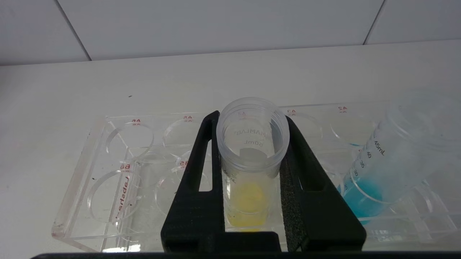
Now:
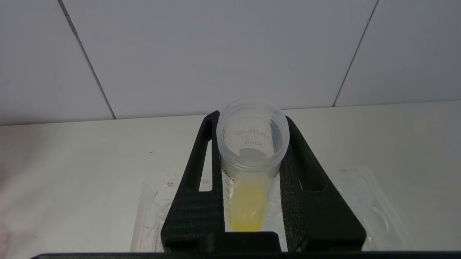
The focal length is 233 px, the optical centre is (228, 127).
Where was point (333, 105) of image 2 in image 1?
[364, 43]
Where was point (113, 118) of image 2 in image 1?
[88, 59]
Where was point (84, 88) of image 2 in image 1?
[44, 14]
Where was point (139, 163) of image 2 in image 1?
[115, 109]
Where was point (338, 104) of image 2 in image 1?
[373, 42]
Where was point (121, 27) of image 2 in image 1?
out of view
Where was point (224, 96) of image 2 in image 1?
[225, 27]
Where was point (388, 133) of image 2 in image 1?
[441, 75]
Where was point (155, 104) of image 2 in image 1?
[138, 39]
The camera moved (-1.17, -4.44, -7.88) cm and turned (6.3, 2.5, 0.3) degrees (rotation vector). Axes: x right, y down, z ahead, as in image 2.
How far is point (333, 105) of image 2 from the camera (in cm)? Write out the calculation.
Match in image 1: (364, 43)
Lens distortion: small
Corrected for the turn = (364, 43) rotated by (-6.3, -2.5, -0.3) degrees = (346, 72)
Parallax in y = 72 - 105 = -33 px
Pixels from centre = 72 - 127 = -55 px
Depth = (focal length × move down - pixels from centre × move ahead) / parallax = (233 × (-4.44) - (-55) × (-7.88)) / (-33) = (-1034.52 - 433.4) / (-33) = -1467.92 / (-33) = 44.5 cm
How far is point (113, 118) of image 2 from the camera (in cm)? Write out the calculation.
Match in image 1: (88, 59)
Lens distortion: small
Corrected for the turn = (88, 59) rotated by (-6.3, -2.5, -0.3) degrees = (77, 85)
Parallax in x = 77 - 113 = -36 px
Pixels from centre = 77 - 228 = -151 px
Depth = (focal length × move right - pixels from centre × move ahead) / parallax = (233 × (-1.17) - (-151) × (-7.88)) / (-36) = (-272.61 - 1189.88) / (-36) = -1462.49 / (-36) = 40.6 cm
